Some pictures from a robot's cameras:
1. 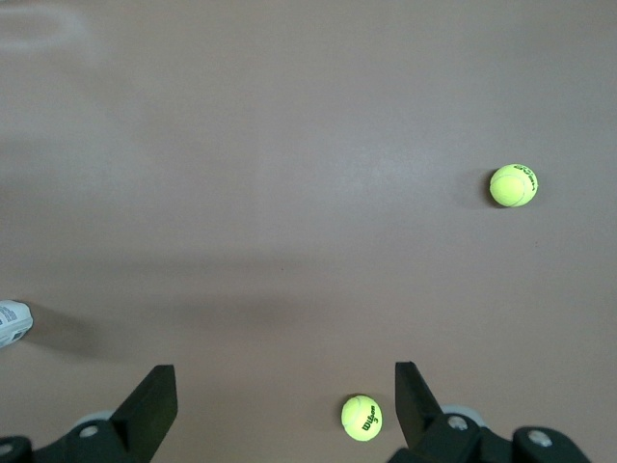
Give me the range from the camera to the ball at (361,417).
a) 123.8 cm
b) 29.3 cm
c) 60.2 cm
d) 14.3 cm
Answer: c
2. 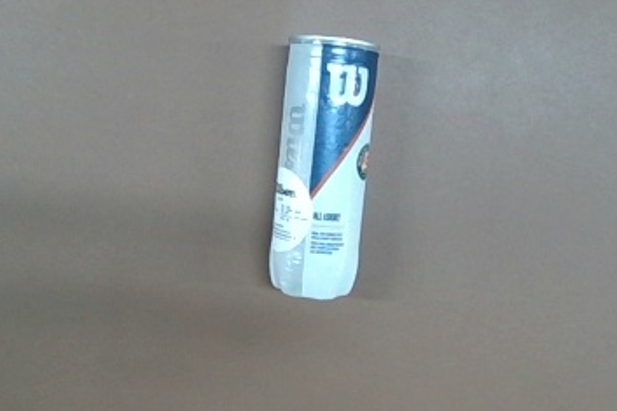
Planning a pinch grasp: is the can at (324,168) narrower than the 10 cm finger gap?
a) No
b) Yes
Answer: b
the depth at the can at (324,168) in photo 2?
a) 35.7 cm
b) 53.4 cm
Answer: b
